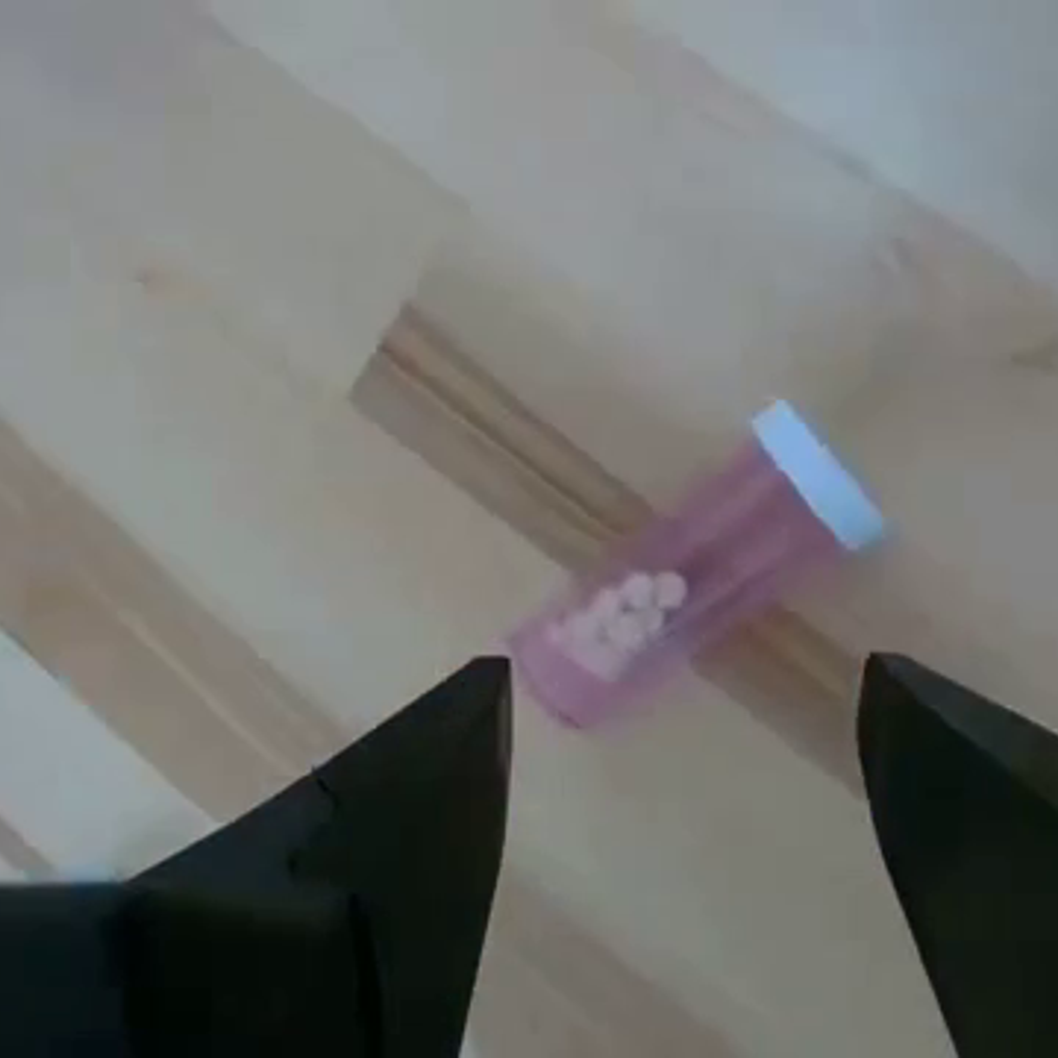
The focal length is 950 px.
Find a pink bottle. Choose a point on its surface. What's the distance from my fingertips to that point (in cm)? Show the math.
Where the fingertips would meet: at (694, 695), depth ≈ 10.9 cm
Pink bottle: at (695, 601), depth ≈ 17.3 cm
Forward = object depth - fingertip depth = 17.3 - 10.9 = 6.4 cm
Right of the fingertips ≈ 0.6 cm
Down from the fingertips ≈ -0.6 cm
Distance = sqrt(forward^2 + right^2 + down^2) = sqrt(6.4^2 + 0.6^2 + (-0.6)^2) = 6.5 cm
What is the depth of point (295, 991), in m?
0.049
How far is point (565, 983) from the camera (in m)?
0.186
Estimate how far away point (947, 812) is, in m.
0.082
